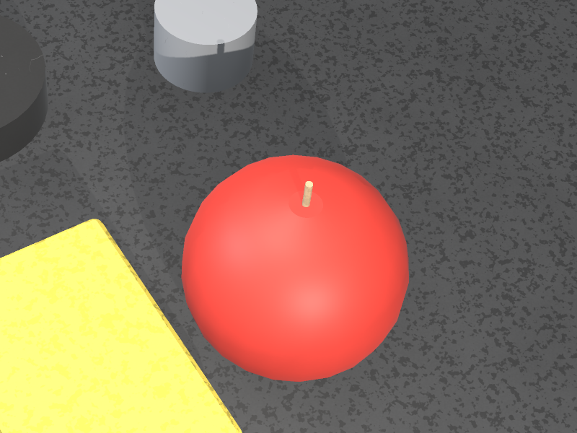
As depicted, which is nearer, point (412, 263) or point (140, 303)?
point (140, 303)

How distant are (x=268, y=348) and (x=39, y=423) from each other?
0.247 feet

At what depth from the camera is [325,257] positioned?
0.40m

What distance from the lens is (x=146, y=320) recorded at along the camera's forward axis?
418mm

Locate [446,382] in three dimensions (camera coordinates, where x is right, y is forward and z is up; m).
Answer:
(0.057, 0.451, -0.059)

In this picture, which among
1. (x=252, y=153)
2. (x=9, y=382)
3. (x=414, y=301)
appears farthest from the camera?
(x=252, y=153)

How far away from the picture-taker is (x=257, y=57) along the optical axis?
0.54 metres

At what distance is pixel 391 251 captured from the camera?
16.16 inches

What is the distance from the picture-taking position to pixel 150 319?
419 millimetres

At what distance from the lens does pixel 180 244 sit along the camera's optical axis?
0.48 metres

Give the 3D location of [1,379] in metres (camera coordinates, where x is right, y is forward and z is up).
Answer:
(-0.091, 0.400, -0.052)

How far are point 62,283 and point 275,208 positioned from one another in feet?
0.26

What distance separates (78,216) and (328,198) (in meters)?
0.12

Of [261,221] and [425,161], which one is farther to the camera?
[425,161]

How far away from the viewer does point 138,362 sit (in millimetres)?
409

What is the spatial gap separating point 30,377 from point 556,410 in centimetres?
18.4

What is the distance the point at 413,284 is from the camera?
1.560 feet
